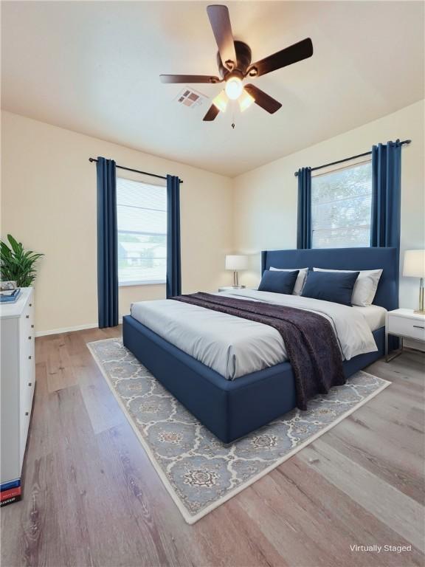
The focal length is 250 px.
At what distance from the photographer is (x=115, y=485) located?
4.16ft

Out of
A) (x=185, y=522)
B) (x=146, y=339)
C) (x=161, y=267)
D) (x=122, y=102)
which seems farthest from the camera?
(x=161, y=267)

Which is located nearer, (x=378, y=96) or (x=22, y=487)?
(x=22, y=487)

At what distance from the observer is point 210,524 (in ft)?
3.54

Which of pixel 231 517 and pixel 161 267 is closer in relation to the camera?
pixel 231 517

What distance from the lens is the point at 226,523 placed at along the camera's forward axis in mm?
1084

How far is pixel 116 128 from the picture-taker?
11.6 ft

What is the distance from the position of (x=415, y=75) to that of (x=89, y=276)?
15.3 ft

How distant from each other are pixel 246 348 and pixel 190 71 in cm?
270

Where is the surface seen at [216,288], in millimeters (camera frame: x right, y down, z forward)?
(91, 107, 5605)

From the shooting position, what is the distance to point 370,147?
3355 millimetres

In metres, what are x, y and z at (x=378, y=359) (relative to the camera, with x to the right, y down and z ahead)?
(1.88, 0.86, 2.84)

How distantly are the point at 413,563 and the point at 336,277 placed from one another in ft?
8.10

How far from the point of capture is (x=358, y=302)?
293 cm

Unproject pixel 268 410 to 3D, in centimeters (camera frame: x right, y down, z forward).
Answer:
(37, 84, 166)

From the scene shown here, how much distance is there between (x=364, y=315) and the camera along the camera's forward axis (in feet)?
8.67

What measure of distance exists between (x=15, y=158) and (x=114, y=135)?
135 centimetres

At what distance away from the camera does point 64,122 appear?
11.4 feet

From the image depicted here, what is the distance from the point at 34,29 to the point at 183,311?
2.66 metres

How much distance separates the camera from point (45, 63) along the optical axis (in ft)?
7.83

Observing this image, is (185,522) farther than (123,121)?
No

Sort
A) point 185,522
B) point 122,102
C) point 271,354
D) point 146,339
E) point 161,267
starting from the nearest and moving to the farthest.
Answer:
point 185,522, point 271,354, point 146,339, point 122,102, point 161,267

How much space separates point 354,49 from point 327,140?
172cm
